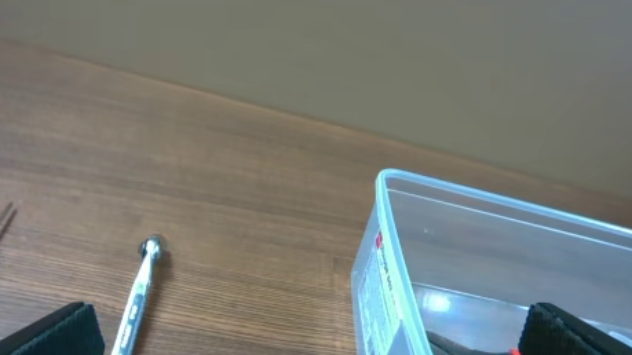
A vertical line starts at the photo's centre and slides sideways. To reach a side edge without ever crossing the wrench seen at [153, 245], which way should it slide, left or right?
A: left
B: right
B

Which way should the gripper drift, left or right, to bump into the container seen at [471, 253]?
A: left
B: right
B

